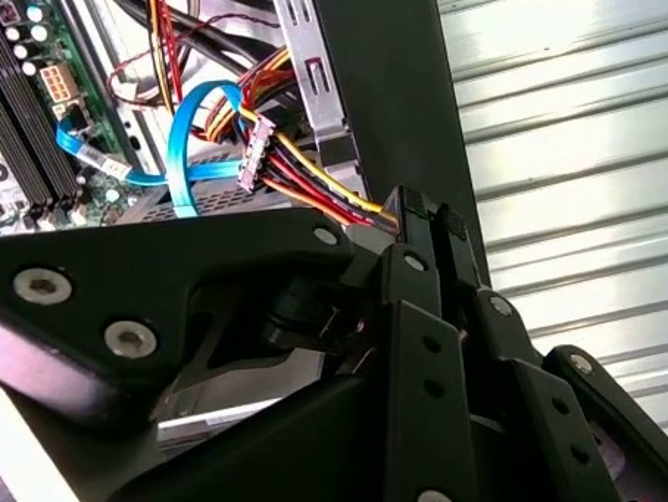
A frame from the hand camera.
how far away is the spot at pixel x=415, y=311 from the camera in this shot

3.9 in

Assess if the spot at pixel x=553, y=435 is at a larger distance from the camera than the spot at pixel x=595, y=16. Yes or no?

No

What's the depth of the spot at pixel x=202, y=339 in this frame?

3.9 in

